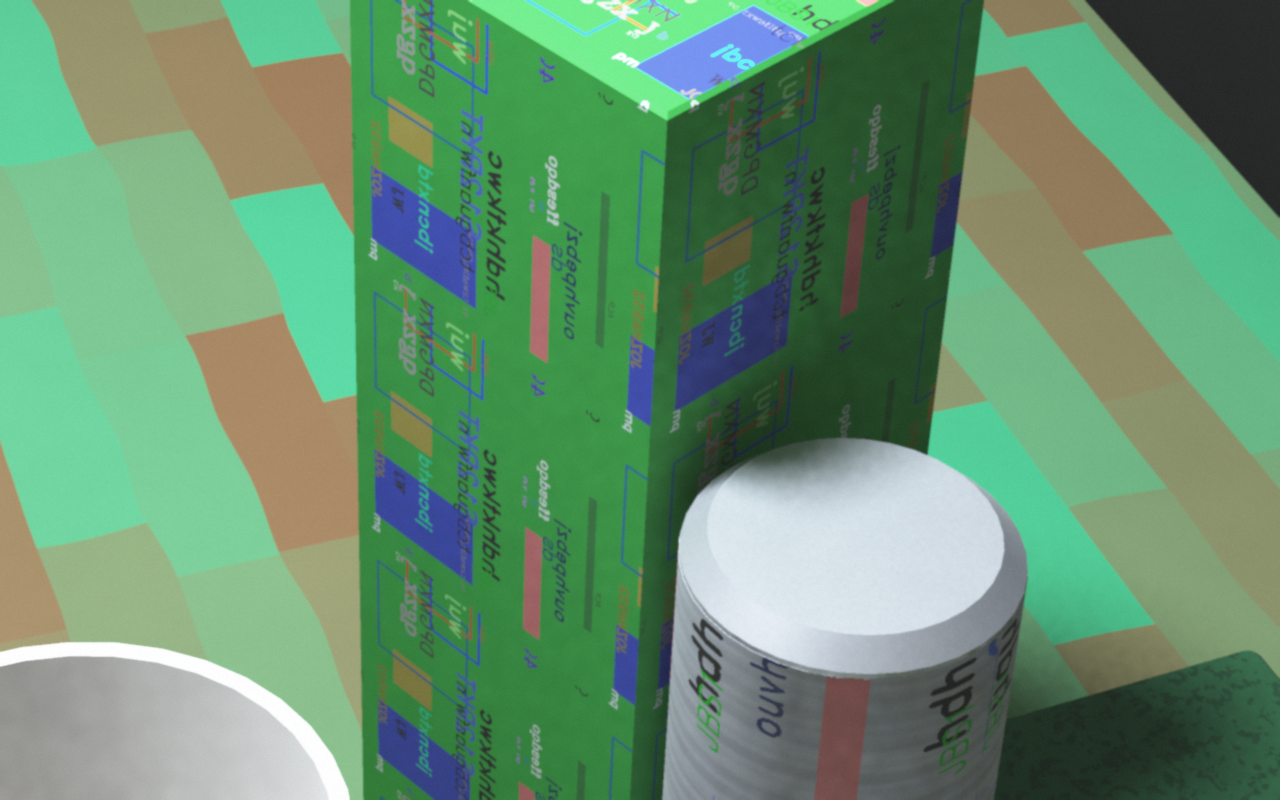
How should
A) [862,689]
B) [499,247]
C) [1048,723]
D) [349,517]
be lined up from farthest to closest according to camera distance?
[349,517]
[1048,723]
[499,247]
[862,689]

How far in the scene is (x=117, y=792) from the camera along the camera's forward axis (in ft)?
1.802

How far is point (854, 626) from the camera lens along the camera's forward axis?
1.591 feet

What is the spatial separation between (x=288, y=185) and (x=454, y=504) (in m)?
0.251

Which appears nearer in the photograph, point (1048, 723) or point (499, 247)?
point (499, 247)

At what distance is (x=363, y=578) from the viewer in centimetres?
59.2

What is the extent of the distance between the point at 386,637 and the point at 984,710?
0.136 metres

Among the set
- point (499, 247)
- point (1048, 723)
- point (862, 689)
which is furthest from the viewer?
point (1048, 723)

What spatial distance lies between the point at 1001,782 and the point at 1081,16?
0.314 meters

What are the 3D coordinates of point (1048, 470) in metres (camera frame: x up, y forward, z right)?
(-0.015, 0.724, 0.089)

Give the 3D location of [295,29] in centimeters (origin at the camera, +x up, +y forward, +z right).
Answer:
(9.5, 84.8, -8.8)

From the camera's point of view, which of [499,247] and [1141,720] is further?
[1141,720]

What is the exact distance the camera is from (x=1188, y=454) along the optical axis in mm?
730

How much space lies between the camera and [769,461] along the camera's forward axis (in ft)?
1.684

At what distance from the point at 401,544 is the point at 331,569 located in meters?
0.115

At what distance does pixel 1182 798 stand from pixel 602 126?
198 mm

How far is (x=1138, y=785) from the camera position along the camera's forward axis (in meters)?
0.610

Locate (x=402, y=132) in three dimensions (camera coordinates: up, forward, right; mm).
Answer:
(42, 522, -37)

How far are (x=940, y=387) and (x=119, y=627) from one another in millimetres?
194

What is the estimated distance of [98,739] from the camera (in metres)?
0.544

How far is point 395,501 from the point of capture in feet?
1.878

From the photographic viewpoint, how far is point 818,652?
484 mm

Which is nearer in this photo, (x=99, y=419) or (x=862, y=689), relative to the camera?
(x=862, y=689)
